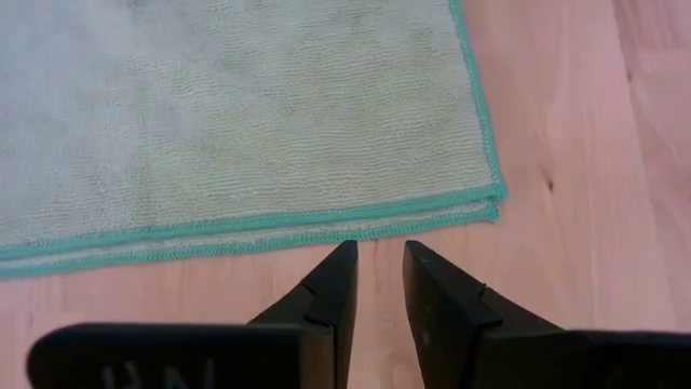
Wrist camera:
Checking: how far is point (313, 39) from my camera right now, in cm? 19.4cm
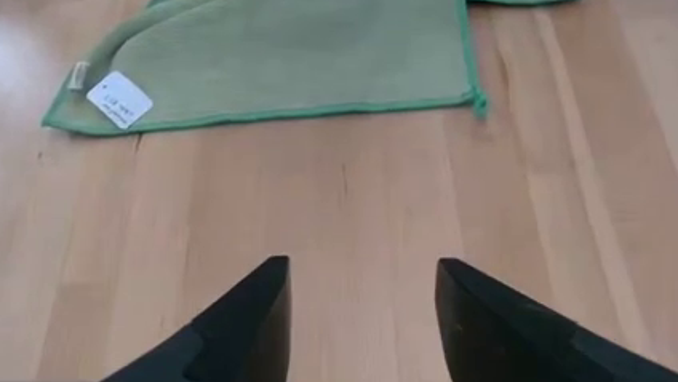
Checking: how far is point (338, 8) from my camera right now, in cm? 45.8cm
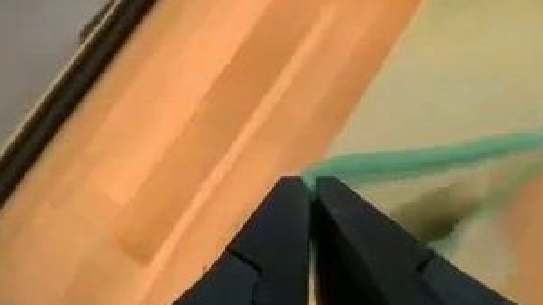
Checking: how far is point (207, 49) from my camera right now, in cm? 54.1cm
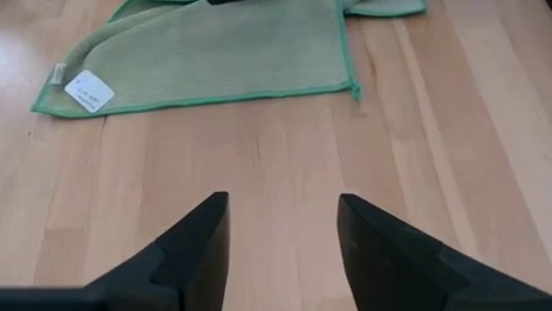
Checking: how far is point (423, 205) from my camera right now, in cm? 33.7cm
